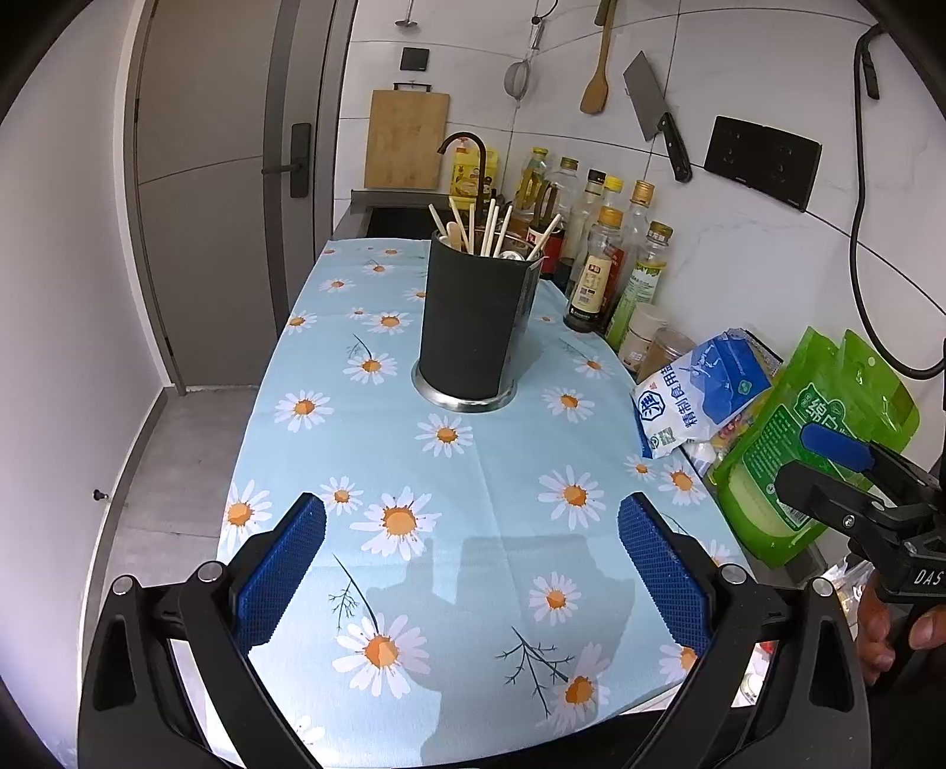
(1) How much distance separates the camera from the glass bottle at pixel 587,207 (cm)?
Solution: 56.9 cm.
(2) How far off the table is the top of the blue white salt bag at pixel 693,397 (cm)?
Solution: 12.6 cm.
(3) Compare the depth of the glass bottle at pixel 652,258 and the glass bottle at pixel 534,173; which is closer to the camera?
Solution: The glass bottle at pixel 652,258.
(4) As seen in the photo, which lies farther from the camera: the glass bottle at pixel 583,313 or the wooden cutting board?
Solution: The wooden cutting board.
